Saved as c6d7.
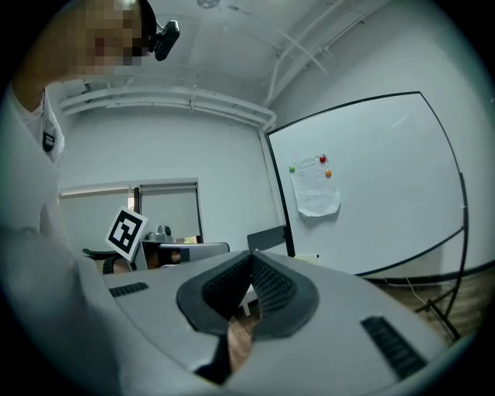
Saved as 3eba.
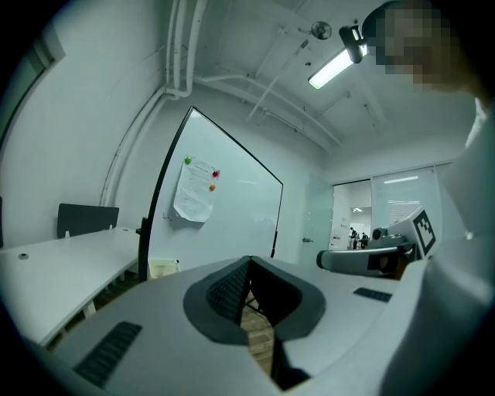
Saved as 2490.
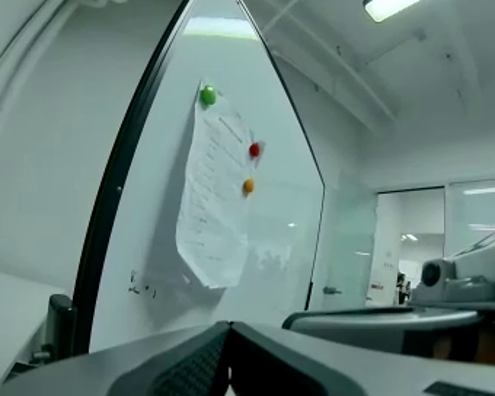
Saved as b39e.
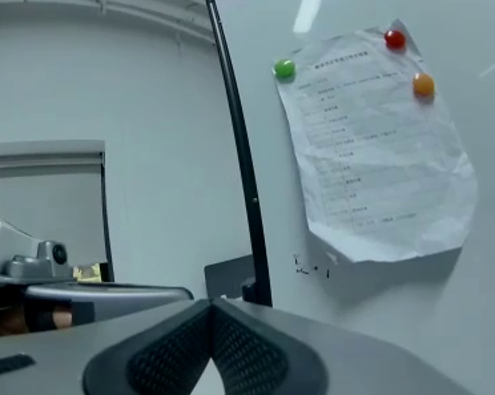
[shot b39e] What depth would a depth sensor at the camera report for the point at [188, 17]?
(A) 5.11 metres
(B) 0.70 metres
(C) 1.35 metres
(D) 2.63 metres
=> C
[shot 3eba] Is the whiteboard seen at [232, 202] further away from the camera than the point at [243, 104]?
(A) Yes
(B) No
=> B
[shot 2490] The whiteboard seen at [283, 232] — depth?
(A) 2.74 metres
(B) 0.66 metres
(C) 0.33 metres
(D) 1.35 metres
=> B
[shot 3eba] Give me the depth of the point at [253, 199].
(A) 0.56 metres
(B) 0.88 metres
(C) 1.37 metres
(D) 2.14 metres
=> B
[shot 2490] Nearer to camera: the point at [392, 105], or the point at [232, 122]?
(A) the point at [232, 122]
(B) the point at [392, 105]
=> A
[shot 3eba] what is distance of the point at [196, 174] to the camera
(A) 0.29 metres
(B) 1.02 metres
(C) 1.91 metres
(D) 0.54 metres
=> D
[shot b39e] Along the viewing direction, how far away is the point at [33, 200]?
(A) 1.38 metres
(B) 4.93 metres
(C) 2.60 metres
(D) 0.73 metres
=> D
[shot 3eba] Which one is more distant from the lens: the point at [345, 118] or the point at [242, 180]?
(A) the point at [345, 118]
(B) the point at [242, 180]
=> A
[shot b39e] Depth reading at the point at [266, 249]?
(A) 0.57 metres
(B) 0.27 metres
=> B
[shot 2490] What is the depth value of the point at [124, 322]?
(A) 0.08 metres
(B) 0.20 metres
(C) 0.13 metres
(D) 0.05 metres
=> B
